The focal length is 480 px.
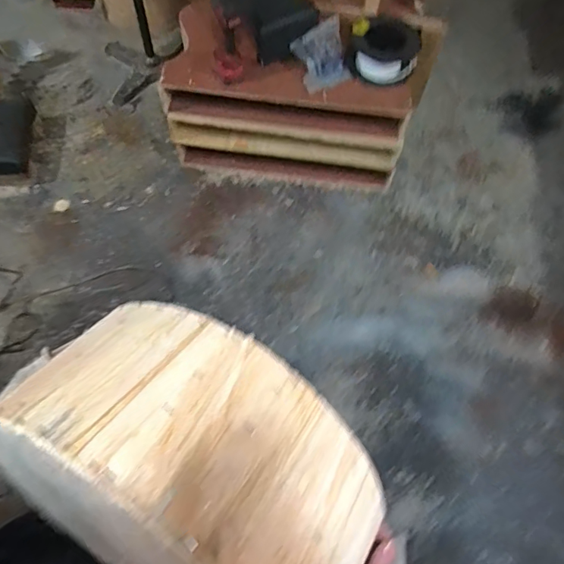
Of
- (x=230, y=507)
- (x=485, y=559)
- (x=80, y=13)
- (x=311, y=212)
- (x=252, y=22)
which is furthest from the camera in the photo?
(x=80, y=13)

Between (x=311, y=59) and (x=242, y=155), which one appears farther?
(x=242, y=155)

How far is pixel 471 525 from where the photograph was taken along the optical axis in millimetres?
1278

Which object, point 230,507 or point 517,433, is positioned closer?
point 230,507

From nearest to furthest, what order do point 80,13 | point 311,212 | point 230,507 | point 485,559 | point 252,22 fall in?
point 230,507
point 485,559
point 252,22
point 311,212
point 80,13

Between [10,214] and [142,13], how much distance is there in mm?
880

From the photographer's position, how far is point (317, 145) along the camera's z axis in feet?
5.25

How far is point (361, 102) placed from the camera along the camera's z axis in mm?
1465

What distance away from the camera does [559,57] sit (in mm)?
2084

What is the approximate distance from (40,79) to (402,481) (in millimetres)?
1969

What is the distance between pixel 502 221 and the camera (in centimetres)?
169.1

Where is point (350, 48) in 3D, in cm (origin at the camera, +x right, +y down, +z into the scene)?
(20.9, -71.1, 145.0)

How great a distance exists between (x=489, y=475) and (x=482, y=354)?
36.1 centimetres

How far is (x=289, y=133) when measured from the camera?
61.74 inches

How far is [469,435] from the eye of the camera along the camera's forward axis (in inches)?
54.37

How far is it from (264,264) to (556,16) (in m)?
1.99

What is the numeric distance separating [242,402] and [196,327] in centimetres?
7.5

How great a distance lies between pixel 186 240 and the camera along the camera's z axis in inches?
64.07

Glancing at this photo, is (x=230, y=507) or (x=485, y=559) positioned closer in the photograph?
(x=230, y=507)

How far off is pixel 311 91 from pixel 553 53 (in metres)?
1.34

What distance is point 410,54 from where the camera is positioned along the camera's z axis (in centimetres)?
142.2

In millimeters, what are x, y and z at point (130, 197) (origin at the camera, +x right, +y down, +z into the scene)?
(-534, -297, 1675)

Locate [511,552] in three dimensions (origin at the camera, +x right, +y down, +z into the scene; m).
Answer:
(0.596, 0.702, 1.239)
